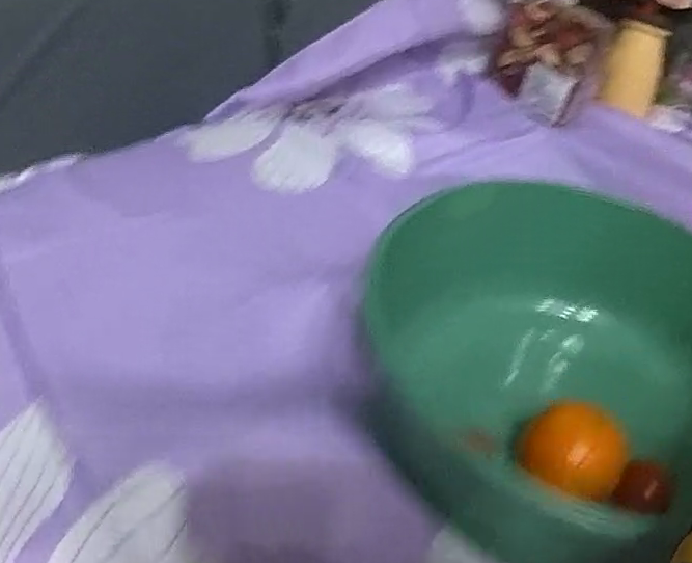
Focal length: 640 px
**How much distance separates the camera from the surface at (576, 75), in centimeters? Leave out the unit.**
56.1

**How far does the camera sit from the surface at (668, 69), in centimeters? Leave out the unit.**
66.8

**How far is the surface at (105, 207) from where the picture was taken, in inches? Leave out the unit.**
16.1

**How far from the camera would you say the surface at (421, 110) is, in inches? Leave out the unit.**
22.2

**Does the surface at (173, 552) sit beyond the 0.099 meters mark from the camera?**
Yes

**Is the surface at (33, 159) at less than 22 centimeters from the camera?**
No

